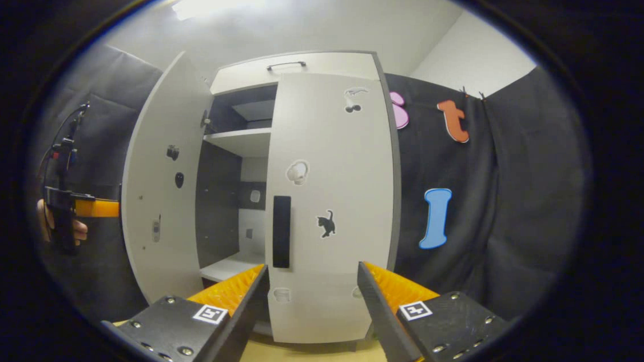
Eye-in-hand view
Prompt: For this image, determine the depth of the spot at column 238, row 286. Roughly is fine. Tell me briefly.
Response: From the viewpoint of this photo, the spot at column 238, row 286 is 9 cm away.

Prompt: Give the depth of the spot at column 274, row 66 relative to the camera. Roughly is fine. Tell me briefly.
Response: Measured from the camera, the spot at column 274, row 66 is 43 cm away.

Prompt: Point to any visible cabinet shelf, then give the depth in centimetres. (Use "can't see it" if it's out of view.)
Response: column 226, row 266, 47 cm

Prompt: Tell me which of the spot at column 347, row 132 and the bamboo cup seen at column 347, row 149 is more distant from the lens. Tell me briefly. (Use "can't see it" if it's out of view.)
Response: can't see it

